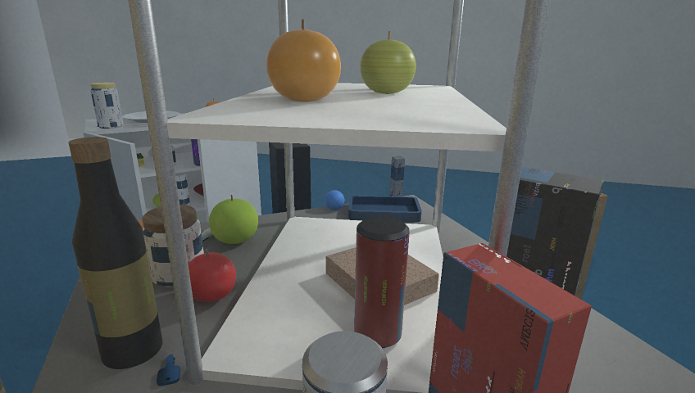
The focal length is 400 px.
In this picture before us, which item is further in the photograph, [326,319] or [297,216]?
[297,216]

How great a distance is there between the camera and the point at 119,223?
375 millimetres

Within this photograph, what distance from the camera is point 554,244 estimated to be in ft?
1.537

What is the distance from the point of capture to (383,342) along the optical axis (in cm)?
42.3

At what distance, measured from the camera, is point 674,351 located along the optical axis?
166.6 centimetres

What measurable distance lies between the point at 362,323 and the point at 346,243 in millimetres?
241

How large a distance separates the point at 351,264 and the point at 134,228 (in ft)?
0.870

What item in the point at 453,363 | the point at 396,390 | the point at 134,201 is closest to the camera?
the point at 453,363

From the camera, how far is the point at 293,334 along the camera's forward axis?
1.472 feet

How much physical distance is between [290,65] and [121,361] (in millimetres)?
343

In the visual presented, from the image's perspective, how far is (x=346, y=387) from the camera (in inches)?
9.00

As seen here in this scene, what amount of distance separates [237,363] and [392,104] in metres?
0.310

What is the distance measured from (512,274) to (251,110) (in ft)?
0.852

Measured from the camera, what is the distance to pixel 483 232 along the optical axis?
8.917ft

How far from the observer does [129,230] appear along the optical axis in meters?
0.382

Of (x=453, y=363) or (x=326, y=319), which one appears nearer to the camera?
(x=453, y=363)

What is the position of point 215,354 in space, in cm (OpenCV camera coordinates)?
(-13.6, 16.3, 41.9)

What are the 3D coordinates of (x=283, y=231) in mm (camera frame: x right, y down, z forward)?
(-111, 60, 696)

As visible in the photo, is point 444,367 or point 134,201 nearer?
point 444,367

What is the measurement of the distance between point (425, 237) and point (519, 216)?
0.216 metres

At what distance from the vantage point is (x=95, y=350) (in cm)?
43.9

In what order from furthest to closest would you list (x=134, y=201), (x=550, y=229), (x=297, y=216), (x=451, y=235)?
(x=134, y=201)
(x=297, y=216)
(x=451, y=235)
(x=550, y=229)

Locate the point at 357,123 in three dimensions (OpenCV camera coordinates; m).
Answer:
(0.008, -0.058, 0.322)
